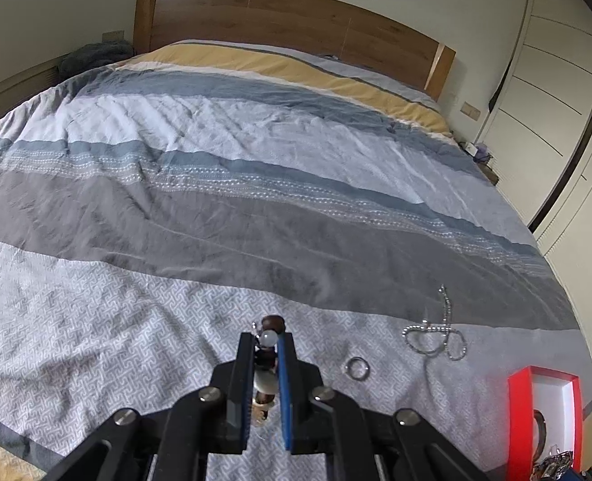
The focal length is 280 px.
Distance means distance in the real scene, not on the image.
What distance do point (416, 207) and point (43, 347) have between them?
546mm

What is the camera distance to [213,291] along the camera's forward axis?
23.1 cm

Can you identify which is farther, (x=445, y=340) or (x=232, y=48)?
(x=232, y=48)

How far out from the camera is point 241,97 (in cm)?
68.0

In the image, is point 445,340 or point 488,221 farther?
point 488,221

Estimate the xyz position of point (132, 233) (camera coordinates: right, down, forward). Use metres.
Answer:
(-0.171, -0.011, 0.255)

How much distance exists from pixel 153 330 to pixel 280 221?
0.624ft

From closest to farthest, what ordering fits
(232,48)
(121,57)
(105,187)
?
(105,187), (232,48), (121,57)

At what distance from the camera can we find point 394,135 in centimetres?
77.9

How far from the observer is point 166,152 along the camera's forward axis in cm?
39.0

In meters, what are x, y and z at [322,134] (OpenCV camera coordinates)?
(0.064, -0.243, 0.602)

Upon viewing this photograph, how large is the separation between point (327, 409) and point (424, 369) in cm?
21.4

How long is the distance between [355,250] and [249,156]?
23.4 cm

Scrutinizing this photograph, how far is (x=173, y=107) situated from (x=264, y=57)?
26.66 inches

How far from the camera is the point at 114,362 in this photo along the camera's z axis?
15.8 cm

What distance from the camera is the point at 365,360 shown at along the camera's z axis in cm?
22.4

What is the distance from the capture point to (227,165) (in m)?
0.398

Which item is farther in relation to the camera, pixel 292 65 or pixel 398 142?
pixel 292 65

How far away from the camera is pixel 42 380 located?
4.81 inches

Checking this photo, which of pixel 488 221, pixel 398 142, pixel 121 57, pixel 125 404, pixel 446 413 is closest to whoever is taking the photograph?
pixel 125 404

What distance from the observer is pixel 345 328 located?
0.795 ft

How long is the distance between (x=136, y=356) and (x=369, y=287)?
0.233 meters

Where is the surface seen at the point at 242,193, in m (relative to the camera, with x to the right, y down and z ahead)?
(-0.069, -0.062, 0.351)
